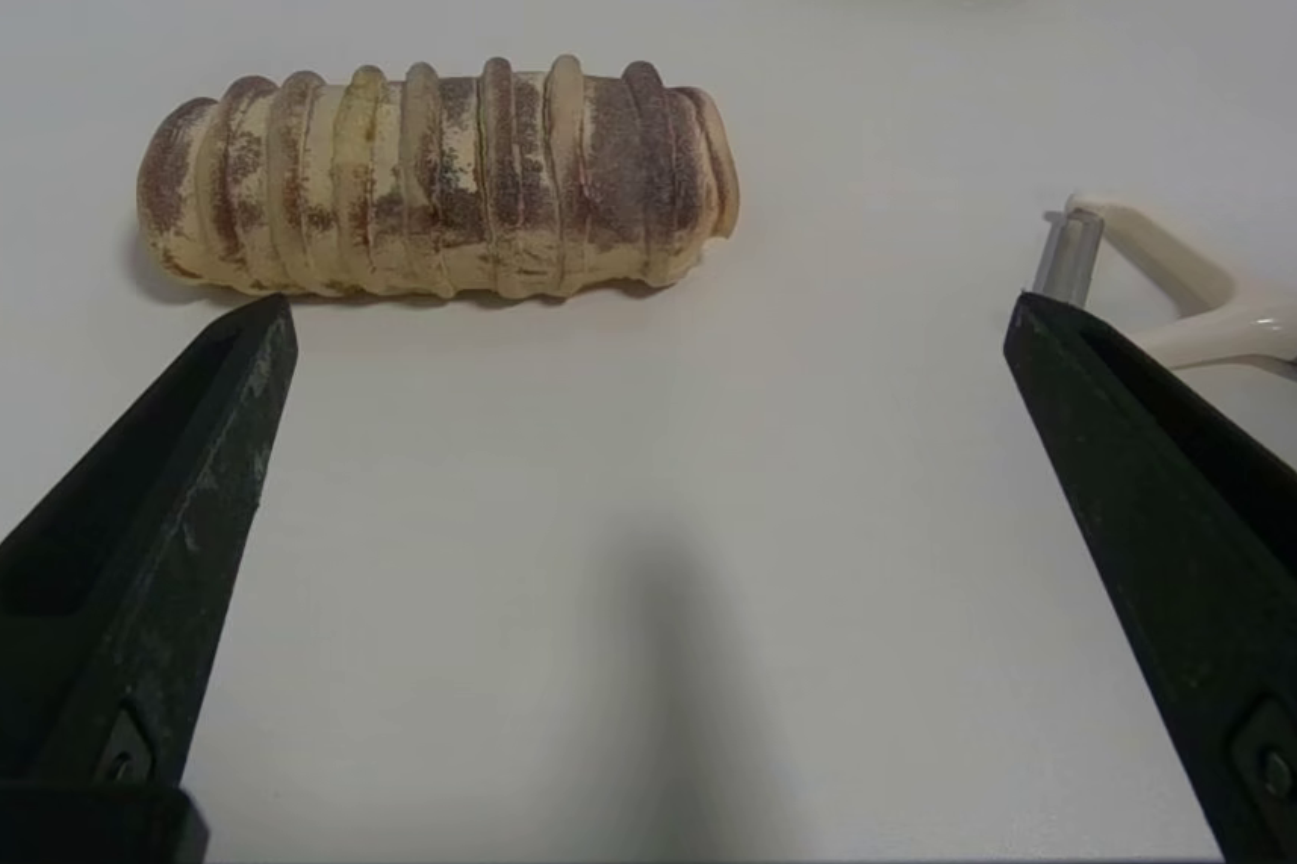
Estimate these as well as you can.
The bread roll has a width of 0.067 m.
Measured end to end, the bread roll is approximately 0.172 m.
